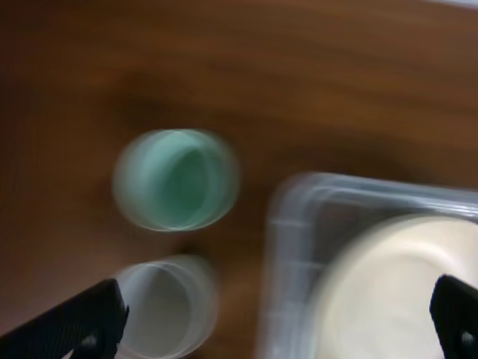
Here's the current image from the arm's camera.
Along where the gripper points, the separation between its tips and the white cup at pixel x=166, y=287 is 6 in.
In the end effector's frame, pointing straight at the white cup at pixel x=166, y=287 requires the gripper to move down.
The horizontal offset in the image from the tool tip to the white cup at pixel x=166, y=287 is 4 in left.
